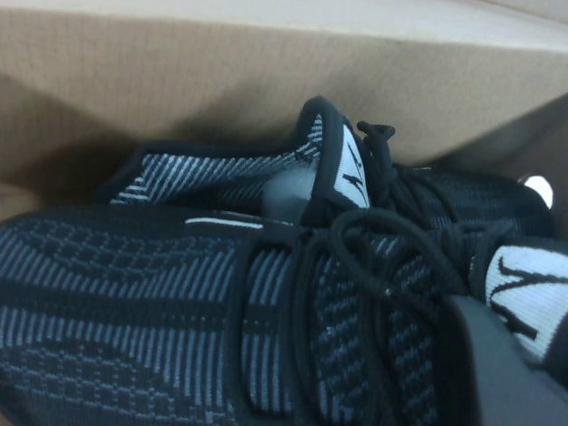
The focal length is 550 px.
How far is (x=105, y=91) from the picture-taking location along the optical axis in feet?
0.722

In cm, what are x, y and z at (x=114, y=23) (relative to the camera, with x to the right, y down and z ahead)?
(-5.9, -6.6, 19.2)

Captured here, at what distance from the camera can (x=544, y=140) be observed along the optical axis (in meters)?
0.340

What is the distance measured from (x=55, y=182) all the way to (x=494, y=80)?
223mm

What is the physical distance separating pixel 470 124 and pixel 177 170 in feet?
0.569

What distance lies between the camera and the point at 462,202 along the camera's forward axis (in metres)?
0.281

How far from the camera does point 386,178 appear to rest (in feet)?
0.741

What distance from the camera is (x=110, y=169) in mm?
271

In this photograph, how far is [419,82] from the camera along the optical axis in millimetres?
263

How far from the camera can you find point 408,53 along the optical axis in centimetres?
24.3

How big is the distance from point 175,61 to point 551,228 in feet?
0.787

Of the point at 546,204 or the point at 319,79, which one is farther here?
the point at 546,204

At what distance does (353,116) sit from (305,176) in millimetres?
50

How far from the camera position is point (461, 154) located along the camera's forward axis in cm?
34.3

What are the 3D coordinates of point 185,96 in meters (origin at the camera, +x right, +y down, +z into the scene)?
(-0.042, -0.049, 0.233)

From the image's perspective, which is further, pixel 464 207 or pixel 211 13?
pixel 464 207

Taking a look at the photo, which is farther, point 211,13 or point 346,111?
point 346,111
